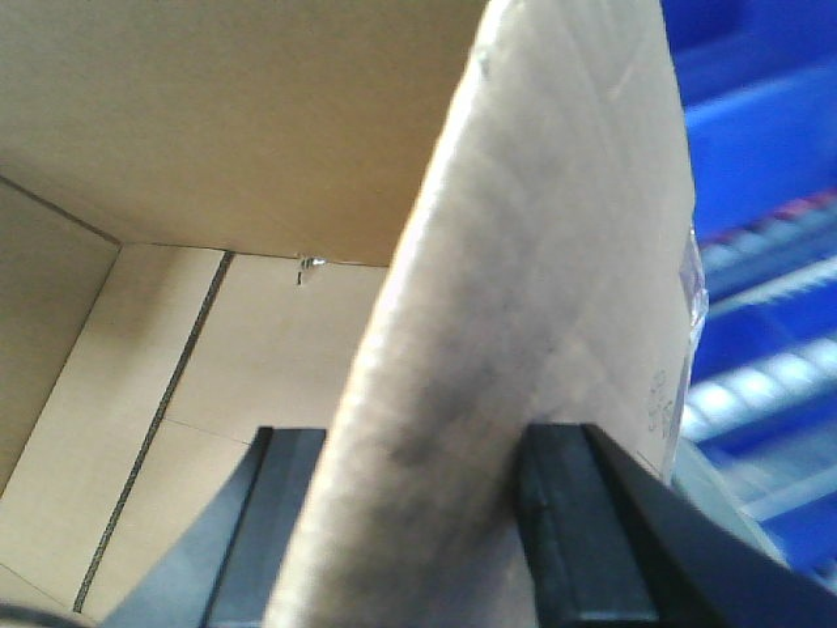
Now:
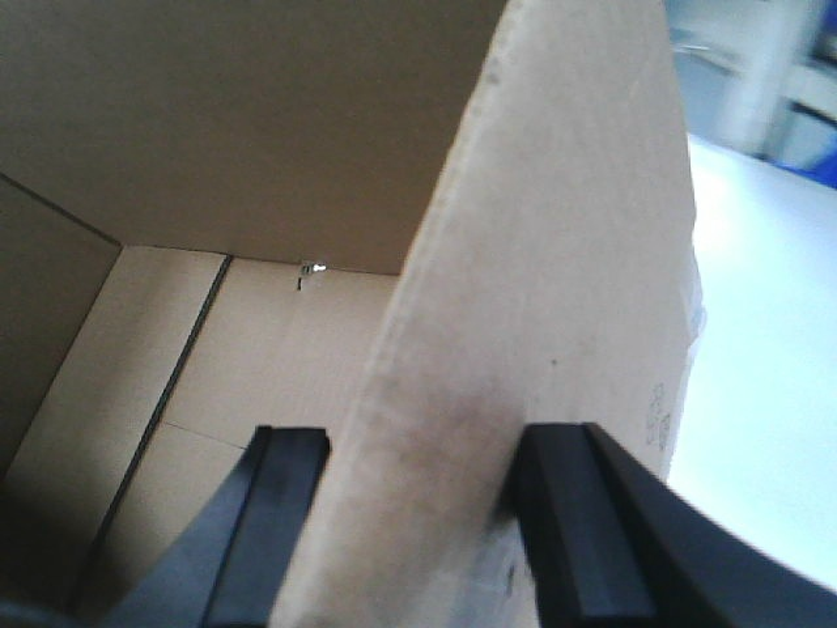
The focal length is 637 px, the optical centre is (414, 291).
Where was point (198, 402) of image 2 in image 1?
[199, 402]
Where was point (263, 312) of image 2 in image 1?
[264, 312]
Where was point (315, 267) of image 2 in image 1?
[315, 261]
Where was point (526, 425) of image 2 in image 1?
[524, 421]
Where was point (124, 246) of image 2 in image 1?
[124, 244]
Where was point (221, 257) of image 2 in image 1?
[221, 253]
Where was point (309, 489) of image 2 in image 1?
[304, 485]
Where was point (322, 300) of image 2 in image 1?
[322, 299]
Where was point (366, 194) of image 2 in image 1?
[365, 192]
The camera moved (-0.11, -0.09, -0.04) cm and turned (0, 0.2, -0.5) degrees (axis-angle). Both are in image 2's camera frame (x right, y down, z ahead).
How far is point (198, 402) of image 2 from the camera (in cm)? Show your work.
In image 1: (199, 402)
Lens distortion: small
With the camera's turn undone = (199, 402) rotated by (0, -0.2, 0.5) degrees = (196, 400)
Disparity in x = 196 - 198 = -2 px, too small to triangulate
Estimated depth ~ 37.9 cm
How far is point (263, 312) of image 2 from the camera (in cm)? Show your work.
In image 1: (264, 312)
Lens distortion: small
With the camera's turn undone = (264, 312) rotated by (0, -0.2, 0.5) degrees = (261, 311)
Disparity in x = 261 - 263 = -2 px, too small to triangulate
Estimated depth ~ 39.0 cm
